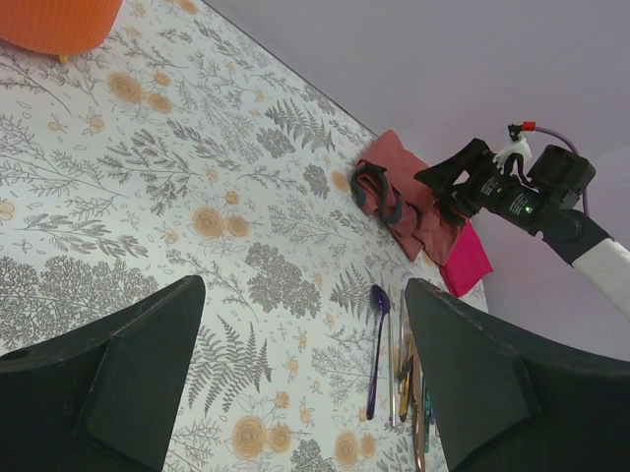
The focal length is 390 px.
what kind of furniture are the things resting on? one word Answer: Table
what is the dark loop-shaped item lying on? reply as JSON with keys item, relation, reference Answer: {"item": "dark loop-shaped item", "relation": "on", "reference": "reddish cloth"}
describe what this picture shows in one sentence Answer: A view past two dark gripper fingers of a table with a floral and fern pattern, with some folded cloth, a few long thin utensils and another robot gripper reaching in from the right.
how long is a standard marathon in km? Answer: About 42.2 km
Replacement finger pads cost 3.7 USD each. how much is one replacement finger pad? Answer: 3.7 USD each
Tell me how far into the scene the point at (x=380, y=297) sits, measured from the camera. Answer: 0.613 m
